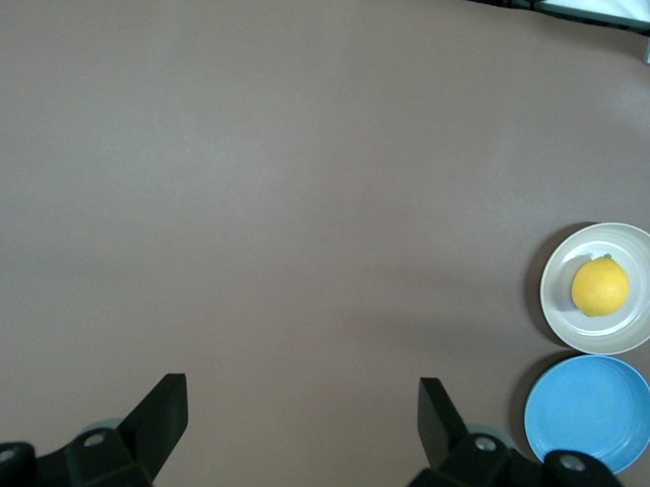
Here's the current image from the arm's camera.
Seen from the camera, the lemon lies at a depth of 53 centimeters.
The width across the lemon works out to 8 centimeters.
